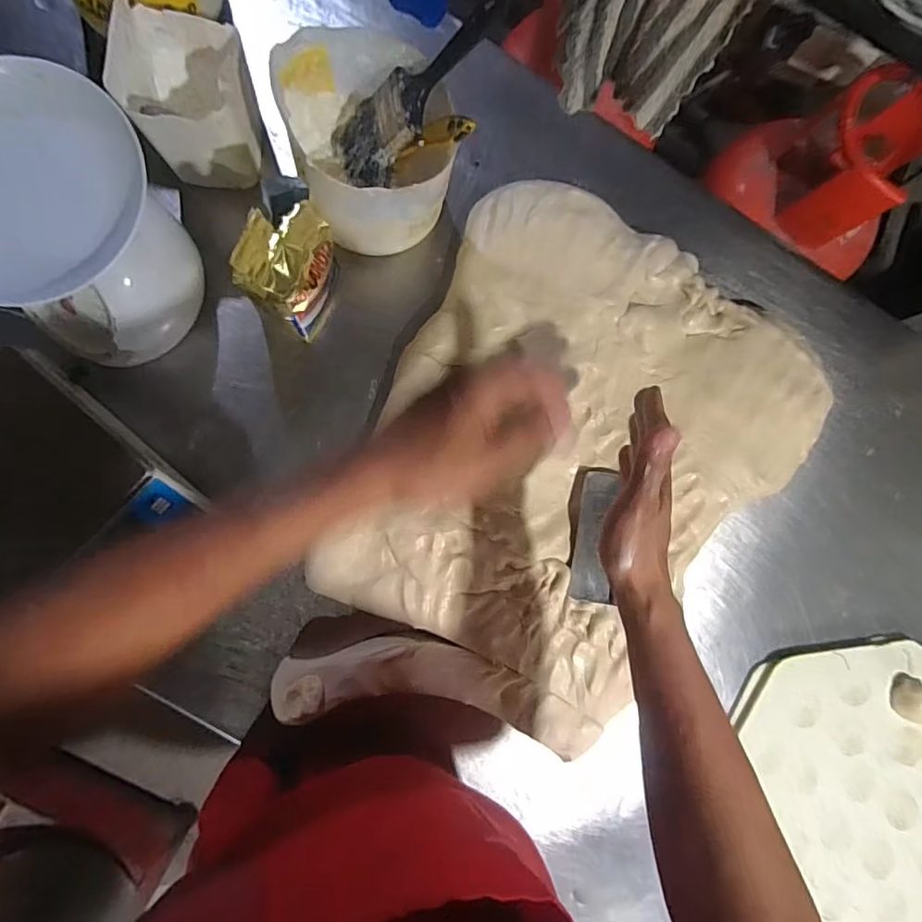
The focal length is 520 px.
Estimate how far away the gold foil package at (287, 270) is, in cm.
52.1
